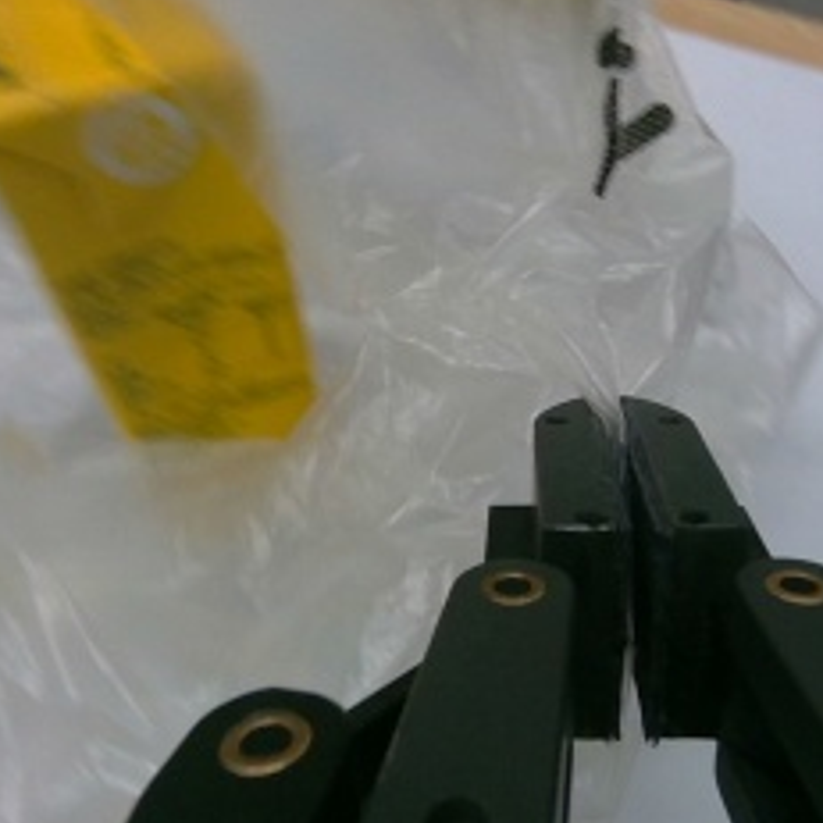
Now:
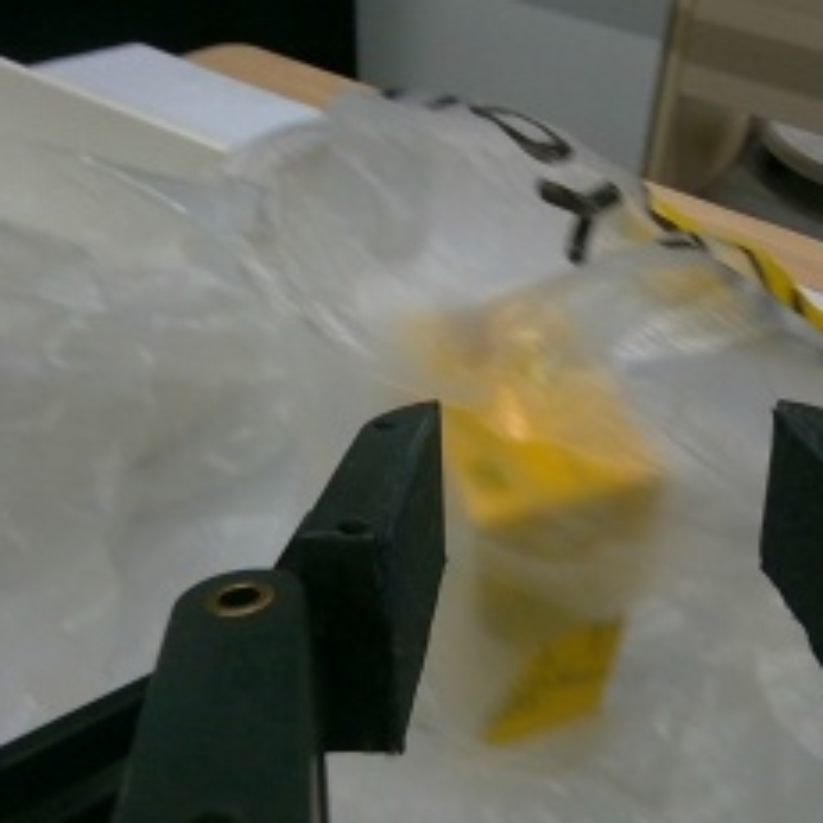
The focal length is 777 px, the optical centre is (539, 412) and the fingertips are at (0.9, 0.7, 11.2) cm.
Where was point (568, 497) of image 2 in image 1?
[101, 88]
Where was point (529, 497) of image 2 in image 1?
[39, 96]
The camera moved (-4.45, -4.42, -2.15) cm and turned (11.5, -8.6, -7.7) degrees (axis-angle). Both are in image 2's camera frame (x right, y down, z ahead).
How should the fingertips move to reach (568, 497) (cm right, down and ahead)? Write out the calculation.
Match in image 1: (101, 88)
Lens distortion: small
With the camera's turn undone = (101, 88) rotated by (-11.5, 8.6, 7.7) degrees = (296, 232)
Parallax in x = 296 - 568 = -272 px
Pixels from centre = 296 - 539 = -243 px
Depth = (focal length * move right - pixels from centre * move ahead) / parallax = (777 * (-4.45) - (-243) * (-2.15)) / (-272) = (-3457.65 - 522.45) / (-272) = -3980.1 / (-272) = 14.6 cm
Right of the camera = (x - centre x) * depth / focal length = (568 - 539) * 14.6 / 777 = 0.5 cm
Down from the camera = (y - centre y) * depth / focal length = (497 - 412) * 14.6 / 777 = 1.6 cm
Offset = (right, down, depth) - fingertips = (0.5, 1.6, 14.6) - (0.9, 0.7, 11.2) = (-0.4, 0.9, 3.4) cm
Is that point where the fingertips would close? no
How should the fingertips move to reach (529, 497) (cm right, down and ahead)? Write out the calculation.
Match in image 1: (39, 96)
Lens distortion: small
With the camera's turn undone = (39, 96) rotated by (-11.5, 8.6, 7.7) degrees = (244, 234)
Parallax in x = 244 - 529 = -285 px
Pixels from centre = 244 - 539 = -295 px
Depth = (focal length * move right - pixels from centre * move ahead) / parallax = (777 * (-4.45) - (-295) * (-2.15)) / (-285) = (-3457.65 - 634.25) / (-285) = -4091.9 / (-285) = 14.4 cm
Right of the camera = (x - centre x) * depth / focal length = (529 - 539) * 14.4 / 777 = -0.2 cm
Down from the camera = (y - centre y) * depth / focal length = (497 - 412) * 14.4 / 777 = 1.6 cm
Offset = (right, down, depth) - fingertips = (-0.2, 1.6, 14.4) - (0.9, 0.7, 11.2) = (-1.1, 0.9, 3.2) cm
Is that point where the fingertips would close? no
